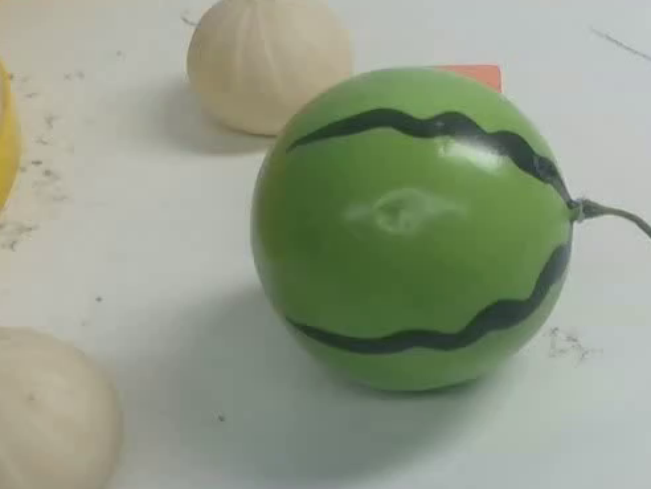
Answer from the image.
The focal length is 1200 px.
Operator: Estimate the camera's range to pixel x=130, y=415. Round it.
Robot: Roughly 31 cm from the viewpoint.
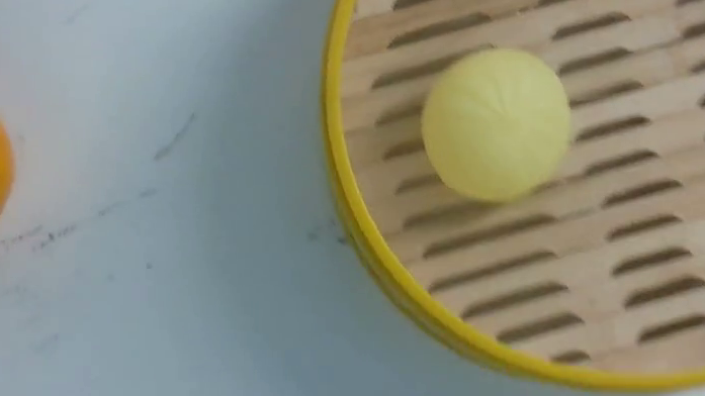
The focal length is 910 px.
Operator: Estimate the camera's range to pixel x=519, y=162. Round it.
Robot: Roughly 33 cm from the viewpoint.
